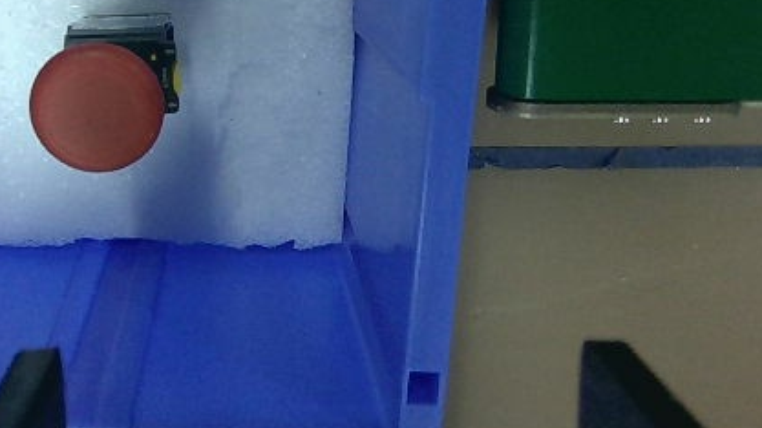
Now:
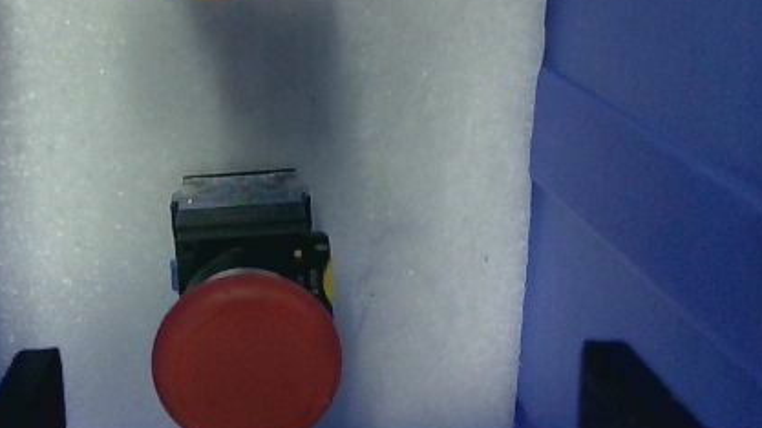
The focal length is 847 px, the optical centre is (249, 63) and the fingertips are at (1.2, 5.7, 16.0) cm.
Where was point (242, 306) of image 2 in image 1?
[93, 62]
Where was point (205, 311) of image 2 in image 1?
[68, 64]
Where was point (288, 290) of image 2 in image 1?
[130, 58]
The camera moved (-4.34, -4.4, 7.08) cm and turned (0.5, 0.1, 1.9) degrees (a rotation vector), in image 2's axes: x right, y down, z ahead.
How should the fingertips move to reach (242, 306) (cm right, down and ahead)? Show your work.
Same point in image 1: (93, 62)
Lens distortion: small
Without the rotation = (93, 62) rotated by (-0.5, -0.1, -1.9) degrees = (92, 75)
Parallax in y = 75 − 306 = -231 px
Pixels from centre = 75 − 63 = 12 px
Depth = (focal length × move down − pixels from centre × move ahead) ÷ parallax = (847 × (-4.4) − 12 × 7.08) ÷ (-231) = (-3726.8 − 84.96) ÷ (-231) = -3811.76 ÷ (-231) = 16.5 cm
Right of the camera = (x − centre x) × depth ÷ focal length = (242 − 249) × 16.5 ÷ 847 = -0.1 cm
Down from the camera = (y − centre y) × depth ÷ focal length = (306 − 63) × 16.5 ÷ 847 = 4.7 cm
From the fingertips = (right, down, depth) − fingertips = (-0.1, 4.7, 16.5) − (1.2, 5.7, 16.0) = (-1.3, -1.0, 0.5) cm
Between the fingers? maybe
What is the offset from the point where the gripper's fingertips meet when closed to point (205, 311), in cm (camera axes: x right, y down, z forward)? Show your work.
Same point in image 1: (68, 64)
Lens distortion: small
Without the rotation = (68, 64) rotated by (-0.5, -0.1, -1.9) degrees = (67, 77)
Parallax in y = 77 − 311 = -234 px
Pixels from centre = 77 − 63 = 14 px
Depth = (focal length × move down − pixels from centre × move ahead) ÷ parallax = (847 × (-4.4) − 14 × 7.08) ÷ (-234) = (-3726.8 − 99.12) ÷ (-234) = -3825.92 ÷ (-234) = 16.4 cm
Right of the camera = (x − centre x) × depth ÷ focal length = (205 − 249) × 16.4 ÷ 847 = -0.9 cm
Down from the camera = (y − centre y) × depth ÷ focal length = (311 − 63) × 16.4 ÷ 847 = 4.8 cm
From the fingertips = (right, down, depth) − fingertips = (-0.9, 4.8, 16.4) − (1.2, 5.7, 16.0) = (-2.1, -0.9, 0.4) cm
Between the fingers? maybe
